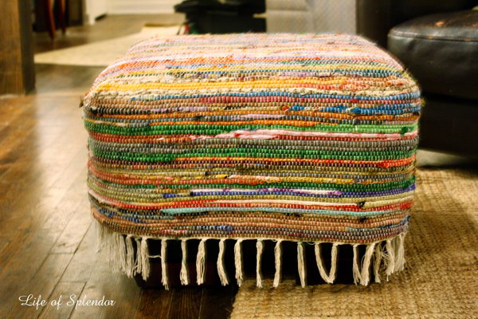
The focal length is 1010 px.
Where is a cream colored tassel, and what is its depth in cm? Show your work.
Location: (278, 262)
Edge pixels: (276, 286), (279, 239)
Apparent size = sqrt((279 - 276)^2 + (286 - 239)^2) = 47 px
Real size ≈ 8.2 cm
Depth = focal length * real size / apparent size = 1010 * 8.2 / 47 = 176.2 cm
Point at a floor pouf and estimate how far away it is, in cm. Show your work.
Location: (252, 151)
Edge pixels: (90, 148), (415, 151)
Apparent size = sqrt((415 - 90)^2 + (151 - 148)^2) = 325 px
Real size ≈ 55.4 cm
Depth = focal length * real size / apparent size = 1010 * 55.4 / 325 = 172.2 cm
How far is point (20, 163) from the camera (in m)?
2.550
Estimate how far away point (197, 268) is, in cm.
177.2
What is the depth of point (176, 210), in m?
1.736
